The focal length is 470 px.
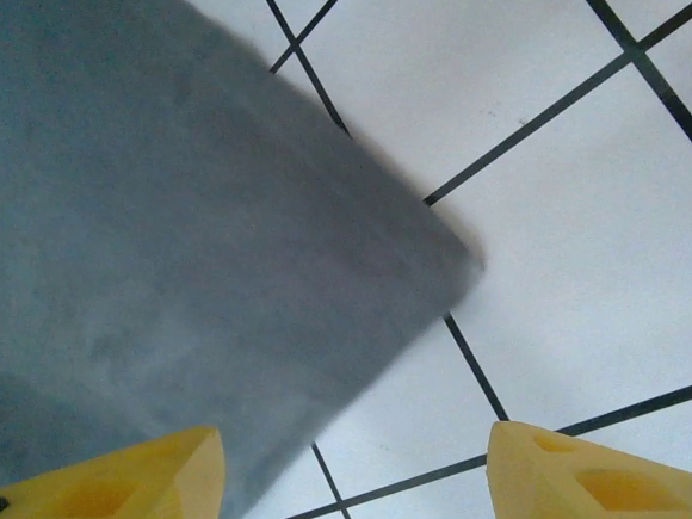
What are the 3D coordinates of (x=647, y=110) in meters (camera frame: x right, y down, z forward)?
(0.093, -0.046, 0.146)

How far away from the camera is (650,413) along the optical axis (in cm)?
15.1

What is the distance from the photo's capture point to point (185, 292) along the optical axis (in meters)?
0.285

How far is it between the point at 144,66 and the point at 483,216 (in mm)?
231

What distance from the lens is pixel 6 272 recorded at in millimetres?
436

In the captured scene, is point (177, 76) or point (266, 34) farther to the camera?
point (177, 76)

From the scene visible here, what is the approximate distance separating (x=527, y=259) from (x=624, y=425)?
0.064 metres

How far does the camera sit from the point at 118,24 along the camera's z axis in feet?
0.991

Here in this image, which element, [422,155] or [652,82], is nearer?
[652,82]

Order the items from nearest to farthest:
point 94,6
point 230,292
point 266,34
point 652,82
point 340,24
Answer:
1. point 652,82
2. point 340,24
3. point 266,34
4. point 230,292
5. point 94,6

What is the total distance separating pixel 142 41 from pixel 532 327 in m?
0.275

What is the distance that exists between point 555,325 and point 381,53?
0.420 ft

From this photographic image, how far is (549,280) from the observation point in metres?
0.166

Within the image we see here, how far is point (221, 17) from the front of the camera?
0.249m

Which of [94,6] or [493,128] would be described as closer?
[493,128]

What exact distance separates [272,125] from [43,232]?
267 millimetres

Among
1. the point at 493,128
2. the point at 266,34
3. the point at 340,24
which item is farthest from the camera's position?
the point at 266,34

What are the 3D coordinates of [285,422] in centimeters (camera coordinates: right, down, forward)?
(-3.2, 8.6, 24.5)

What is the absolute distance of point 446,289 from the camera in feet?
0.617

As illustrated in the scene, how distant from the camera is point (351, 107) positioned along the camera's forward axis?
0.680 ft

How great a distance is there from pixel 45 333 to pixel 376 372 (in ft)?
1.085

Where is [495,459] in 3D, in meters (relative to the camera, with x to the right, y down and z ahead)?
(0.028, 0.038, 0.087)

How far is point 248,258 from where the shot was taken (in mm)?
251
